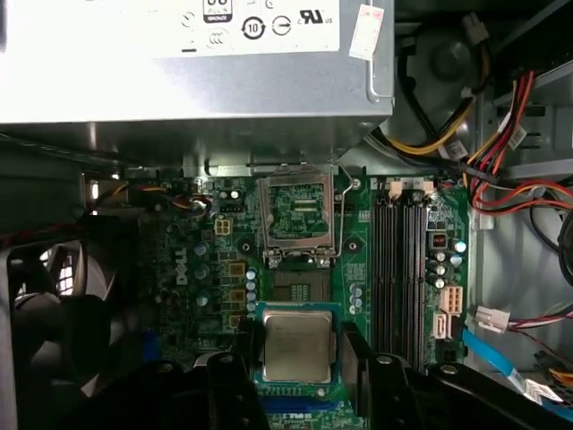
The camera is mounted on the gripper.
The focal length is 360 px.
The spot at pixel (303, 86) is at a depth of 10.4 cm.
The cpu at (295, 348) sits 15.8 cm from the camera.
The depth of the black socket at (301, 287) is 25.0 cm.
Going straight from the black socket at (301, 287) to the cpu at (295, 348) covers 9.3 cm.
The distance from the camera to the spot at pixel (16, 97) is 10.5 cm.
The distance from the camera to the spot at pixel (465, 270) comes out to 25.0 cm.
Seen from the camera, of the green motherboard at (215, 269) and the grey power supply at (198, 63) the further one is the green motherboard.
